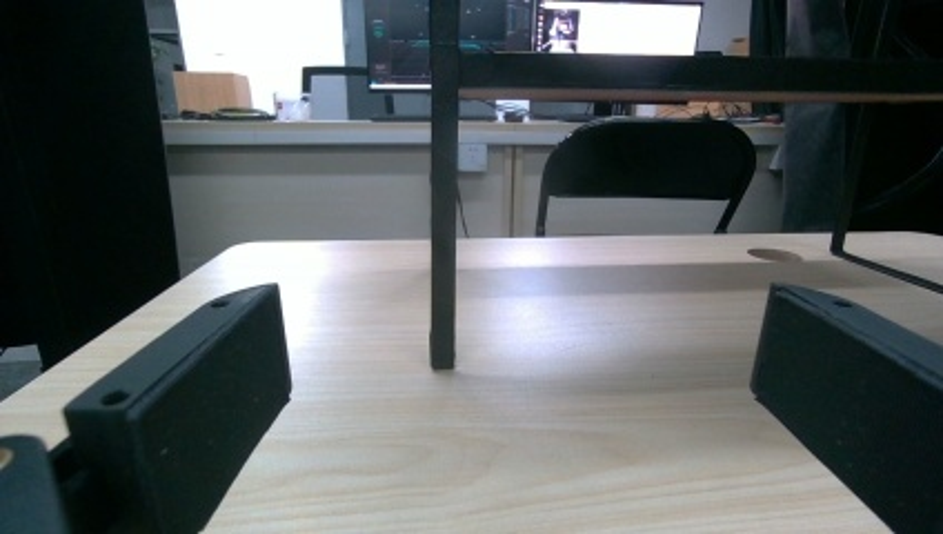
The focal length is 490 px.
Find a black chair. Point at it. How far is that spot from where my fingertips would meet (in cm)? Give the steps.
Where the fingertips would meet: pixel (512, 299), depth ≈ 11.4 cm
Black chair: pixel (646, 167), depth ≈ 94.5 cm
Ahead = object depth - fingertip depth = 94.5 - 11.4 = 83.1 cm
Right of the fingertips ≈ 33.3 cm
Down from the fingertips ≈ -20.3 cm
Straight-line distance = sqrt(ahead^2 + right^2 + down^2) = sqrt(83.1^2 + 33.3^2 + (-20.3)^2) = 91.8 cm
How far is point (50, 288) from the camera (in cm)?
106.1
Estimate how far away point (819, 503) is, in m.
0.155
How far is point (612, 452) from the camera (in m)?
0.179
